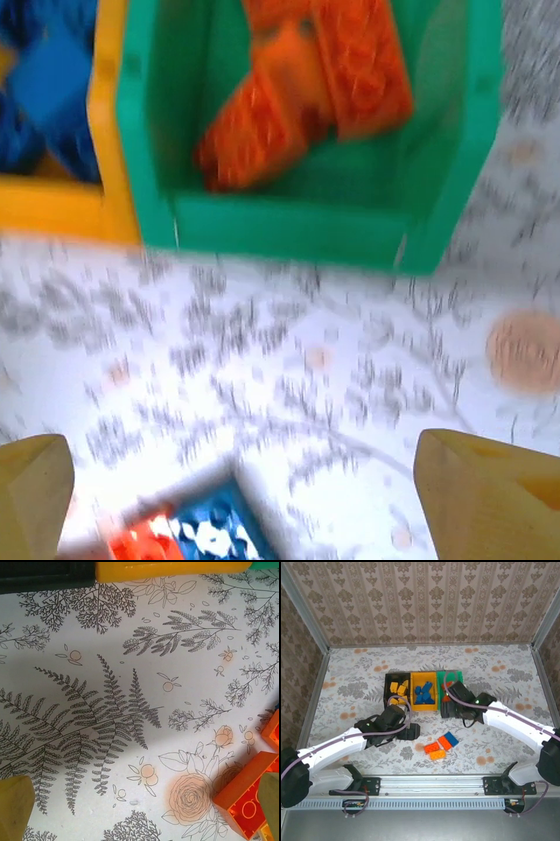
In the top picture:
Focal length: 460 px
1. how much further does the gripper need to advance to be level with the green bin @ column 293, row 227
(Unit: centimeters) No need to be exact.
10 cm
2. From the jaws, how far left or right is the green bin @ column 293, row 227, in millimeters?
right by 21 mm
